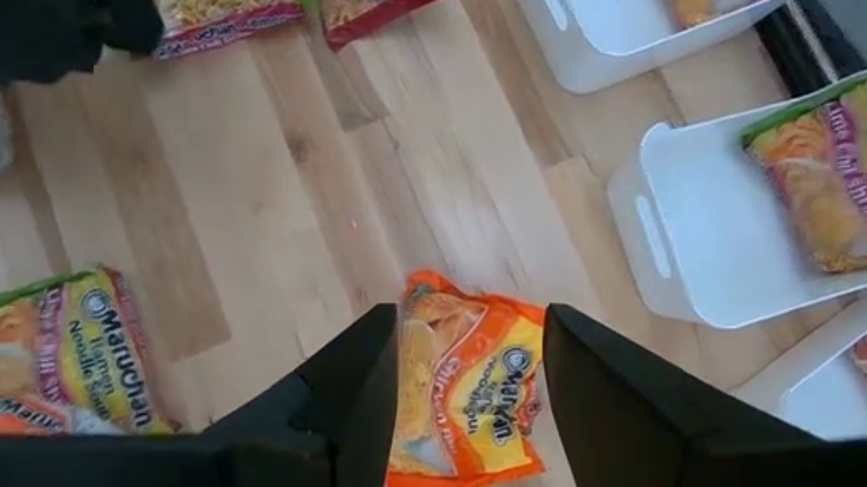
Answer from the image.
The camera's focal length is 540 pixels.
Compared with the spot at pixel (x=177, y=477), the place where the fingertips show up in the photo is higher.
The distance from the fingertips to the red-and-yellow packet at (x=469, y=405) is 259 mm.
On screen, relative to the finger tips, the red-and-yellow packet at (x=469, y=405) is lower.
